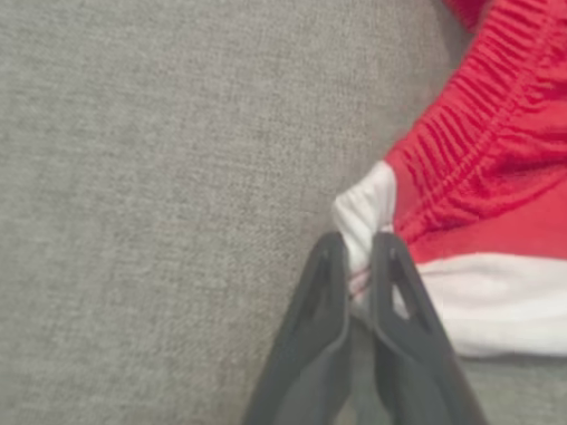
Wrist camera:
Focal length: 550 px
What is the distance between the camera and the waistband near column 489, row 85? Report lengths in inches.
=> Roughly 4.7 in.
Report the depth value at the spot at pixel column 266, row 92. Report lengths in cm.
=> 13.6 cm, roughly.
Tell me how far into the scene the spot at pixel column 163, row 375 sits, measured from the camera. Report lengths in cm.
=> Maybe 9.6 cm.
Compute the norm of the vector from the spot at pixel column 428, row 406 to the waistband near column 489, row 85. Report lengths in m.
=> Roughly 0.079 m.
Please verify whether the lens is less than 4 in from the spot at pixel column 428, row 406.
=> yes
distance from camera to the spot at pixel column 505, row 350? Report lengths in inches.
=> Around 4.0 in.
